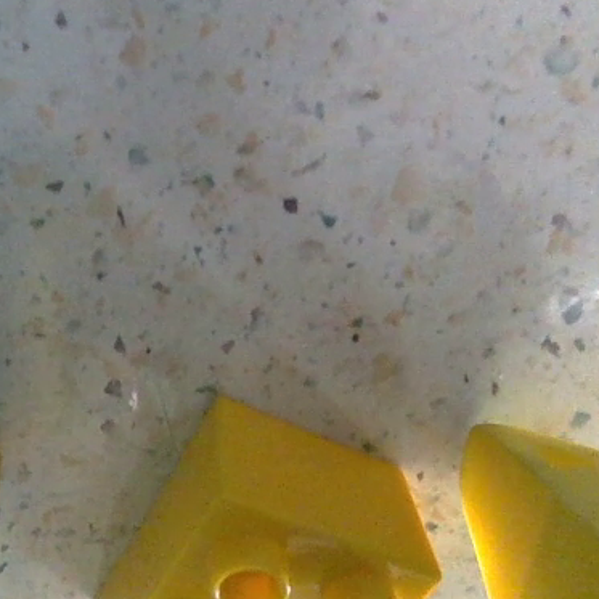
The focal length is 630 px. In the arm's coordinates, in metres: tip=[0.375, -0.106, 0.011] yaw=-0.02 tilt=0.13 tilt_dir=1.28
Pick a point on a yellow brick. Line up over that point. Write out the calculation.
Yellow brick: at (267, 524)
Where the gripper would land: (226, 455)
Offset right in the image ~ 0.004 m
Offset up in the image ~ 0.007 m, ignoring height (the point only appears below the landing spot because of the viewpoint)
Image right, in the arm's axes = (cos(yaw), sin(yaw)) = (cos(-0.02), sin(-0.02)) = (1.000, -0.020)
Image up, in the arm's axes = (-sin(yaw), cos(yaw)) = (0.020, 1.000)
Move = offset right * image right + offset up * image up = 0.004 * (1.000, -0.020) + 0.007 * (0.020, 1.000) = (0.004, 0.007) m
Goal = tip + move = (0.375, -0.106) + (0.004, 0.007) = (0.379, -0.099) m
Distance to move = sqrt(0.004**2 + 0.007**2) = 0.008 m
Lined up already (within 0.02 m)? 0.008 < 0.02, so yes
